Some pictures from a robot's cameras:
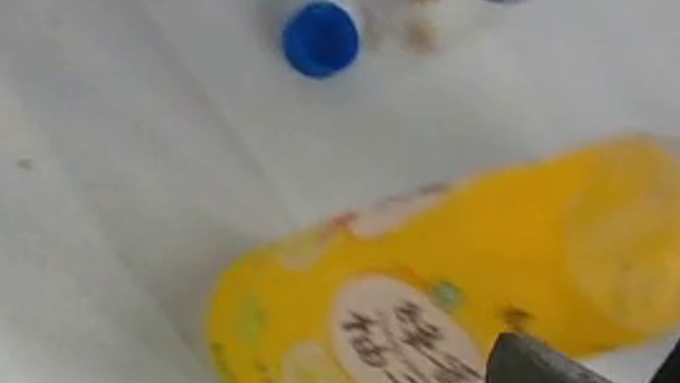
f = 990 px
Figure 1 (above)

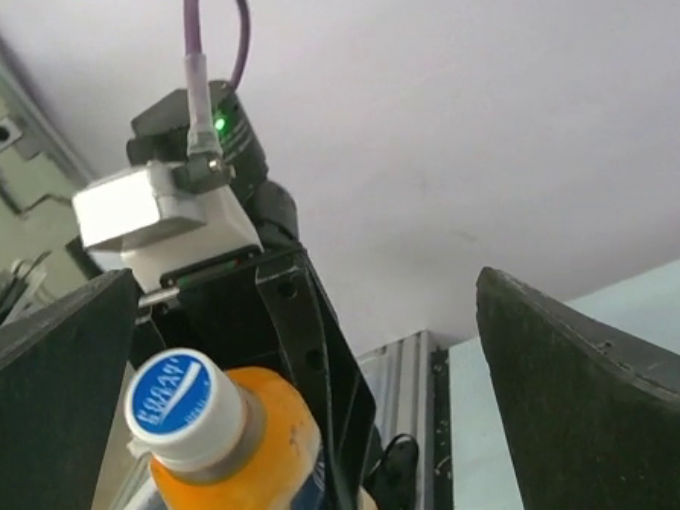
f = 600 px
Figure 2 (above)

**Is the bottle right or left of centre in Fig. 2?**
Left

